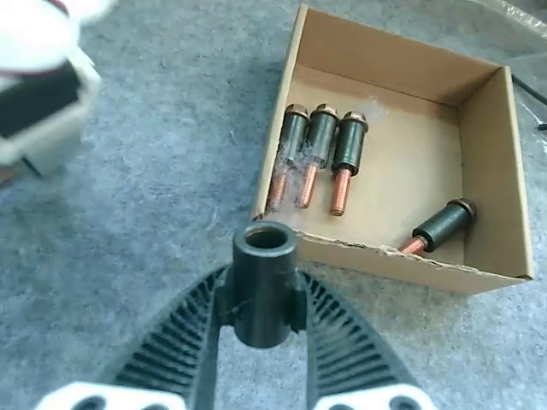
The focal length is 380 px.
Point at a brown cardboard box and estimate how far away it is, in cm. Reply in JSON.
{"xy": [377, 64], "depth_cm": 28.3}
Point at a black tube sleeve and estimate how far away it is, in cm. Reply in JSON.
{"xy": [261, 325], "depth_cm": 11.5}
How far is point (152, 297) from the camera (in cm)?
20.8
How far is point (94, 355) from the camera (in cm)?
19.2
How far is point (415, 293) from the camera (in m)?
0.242
